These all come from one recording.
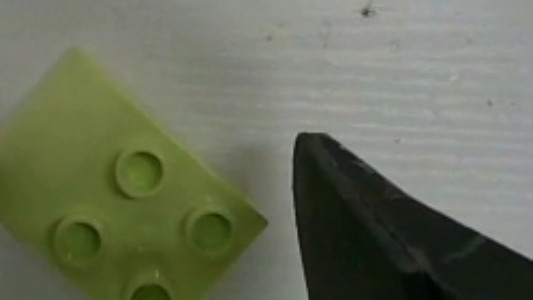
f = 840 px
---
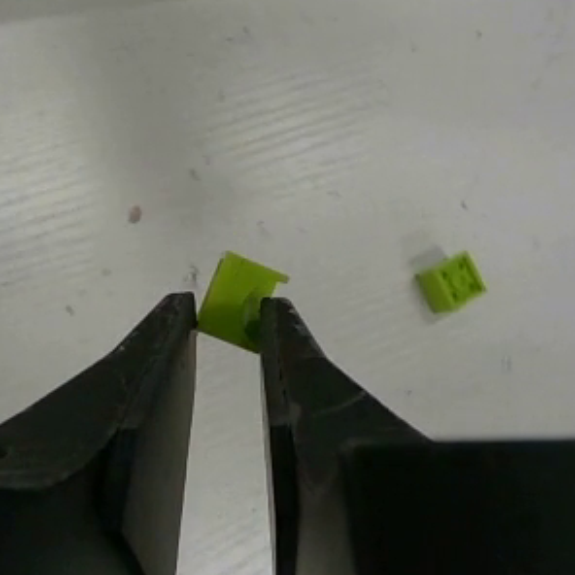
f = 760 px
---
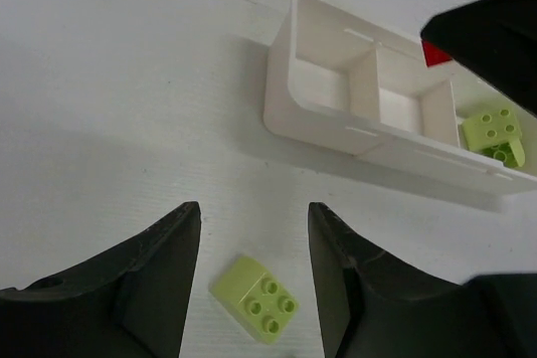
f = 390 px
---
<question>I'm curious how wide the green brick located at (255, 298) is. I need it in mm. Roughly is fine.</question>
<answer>34</answer>
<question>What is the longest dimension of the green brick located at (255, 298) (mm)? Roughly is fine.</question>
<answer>51</answer>
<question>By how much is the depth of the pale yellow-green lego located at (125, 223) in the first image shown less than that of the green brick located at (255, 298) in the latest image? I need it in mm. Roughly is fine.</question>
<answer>95</answer>
